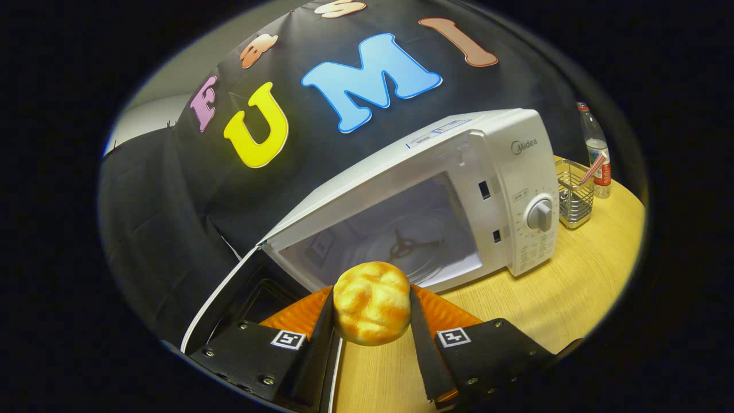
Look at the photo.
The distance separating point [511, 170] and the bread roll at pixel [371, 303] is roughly 6.2 inches.
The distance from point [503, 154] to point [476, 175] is 1.3 inches.
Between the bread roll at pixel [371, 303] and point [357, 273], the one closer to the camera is the bread roll at pixel [371, 303].
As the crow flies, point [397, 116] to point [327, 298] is 20.2 inches.
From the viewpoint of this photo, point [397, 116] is 17.7 inches away.
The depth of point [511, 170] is 4.7 inches.
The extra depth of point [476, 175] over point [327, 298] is 1.0 inches.
